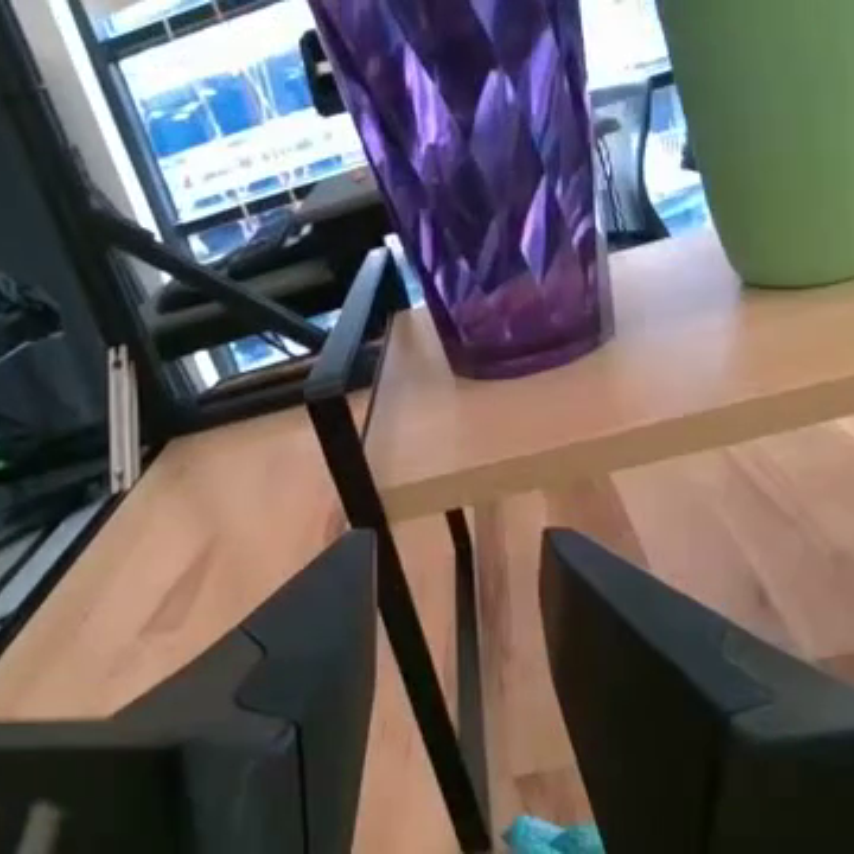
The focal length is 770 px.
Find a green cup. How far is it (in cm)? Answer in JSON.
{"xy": [802, 72], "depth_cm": 22.2}
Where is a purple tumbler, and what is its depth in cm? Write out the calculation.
Location: (461, 69)
Edge pixels: (382, 191), (592, 169)
Size in the image = √((592 − 382)² + (191 − 169)²) = 211 px
Real size ≈ 6.7 cm
Depth = focal length × real size / size in the image = 770 × 6.7 / 211 = 24.5 cm
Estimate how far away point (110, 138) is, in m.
3.584
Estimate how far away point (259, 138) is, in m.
3.727
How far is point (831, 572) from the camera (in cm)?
34.4
